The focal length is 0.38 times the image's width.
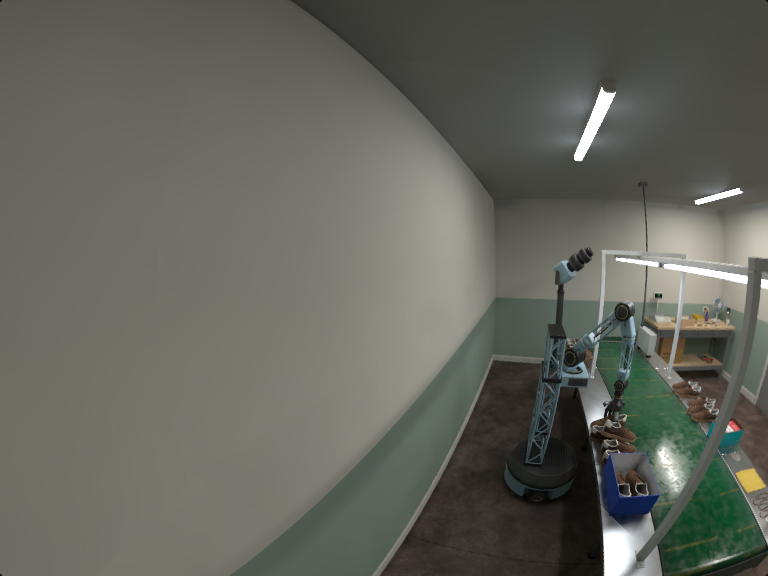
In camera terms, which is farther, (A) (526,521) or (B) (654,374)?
(B) (654,374)

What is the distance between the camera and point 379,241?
3.508ft

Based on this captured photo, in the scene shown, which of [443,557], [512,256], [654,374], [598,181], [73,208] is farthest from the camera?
[512,256]

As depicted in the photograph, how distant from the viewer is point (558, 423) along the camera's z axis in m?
2.559

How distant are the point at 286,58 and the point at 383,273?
0.818m

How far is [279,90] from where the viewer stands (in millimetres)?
585

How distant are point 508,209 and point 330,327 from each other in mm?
4261

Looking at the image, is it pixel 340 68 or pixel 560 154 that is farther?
pixel 560 154

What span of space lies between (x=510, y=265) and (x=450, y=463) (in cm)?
321.1

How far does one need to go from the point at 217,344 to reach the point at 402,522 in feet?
5.659

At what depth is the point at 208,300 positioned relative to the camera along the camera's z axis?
19.13 inches

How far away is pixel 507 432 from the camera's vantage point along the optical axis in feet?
8.516

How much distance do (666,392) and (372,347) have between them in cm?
252.8

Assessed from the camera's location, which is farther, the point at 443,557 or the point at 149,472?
the point at 443,557

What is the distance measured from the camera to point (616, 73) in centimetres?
71.8

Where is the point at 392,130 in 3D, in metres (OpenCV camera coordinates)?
(0.037, -0.692, 1.139)

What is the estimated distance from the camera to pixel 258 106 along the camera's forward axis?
540 millimetres

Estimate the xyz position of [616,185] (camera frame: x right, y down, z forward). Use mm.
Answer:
(2820, -1243, 2544)

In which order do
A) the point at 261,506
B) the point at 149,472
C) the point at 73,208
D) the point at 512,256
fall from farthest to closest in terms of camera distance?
the point at 512,256, the point at 261,506, the point at 149,472, the point at 73,208

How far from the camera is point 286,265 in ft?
2.200

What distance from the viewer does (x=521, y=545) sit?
1217 mm

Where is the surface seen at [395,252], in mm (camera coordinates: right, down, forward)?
(48, -147, 1190)

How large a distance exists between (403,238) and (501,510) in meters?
2.076
